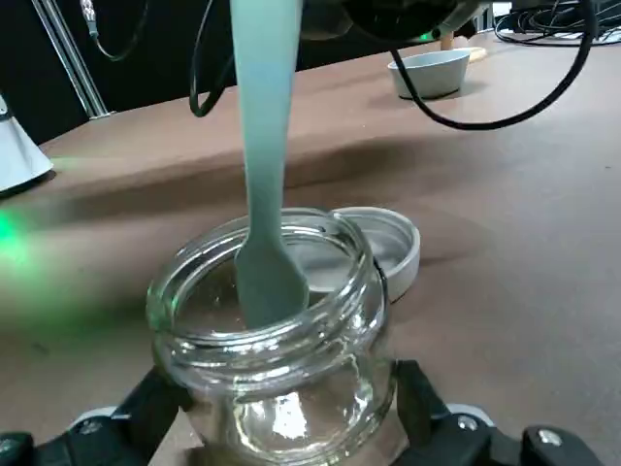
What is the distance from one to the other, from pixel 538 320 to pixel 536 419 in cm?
5.1

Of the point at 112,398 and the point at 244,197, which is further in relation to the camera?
the point at 244,197

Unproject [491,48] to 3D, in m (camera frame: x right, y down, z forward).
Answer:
(0.396, -0.411, 0.820)

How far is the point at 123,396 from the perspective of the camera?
17.9 centimetres

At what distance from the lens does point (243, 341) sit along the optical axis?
10.9 cm

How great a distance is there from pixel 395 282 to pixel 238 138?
0.446m

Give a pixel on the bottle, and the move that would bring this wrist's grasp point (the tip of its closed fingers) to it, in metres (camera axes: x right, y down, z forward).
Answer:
[273,369], offset (-0.003, -0.015, -0.046)

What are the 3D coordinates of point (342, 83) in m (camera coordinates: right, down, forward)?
(0.063, -0.316, 0.785)

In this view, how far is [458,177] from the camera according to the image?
0.309 metres

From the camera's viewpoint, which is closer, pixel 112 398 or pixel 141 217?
pixel 112 398

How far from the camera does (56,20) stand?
101.5 centimetres

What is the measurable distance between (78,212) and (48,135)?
0.674 metres

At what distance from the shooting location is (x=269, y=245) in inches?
5.29

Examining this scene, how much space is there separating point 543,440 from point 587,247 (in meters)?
0.155

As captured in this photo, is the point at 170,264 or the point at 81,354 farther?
the point at 81,354

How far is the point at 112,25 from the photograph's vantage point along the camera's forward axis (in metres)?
1.031

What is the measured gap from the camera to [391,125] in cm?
46.8

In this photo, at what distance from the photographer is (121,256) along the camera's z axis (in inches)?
12.10
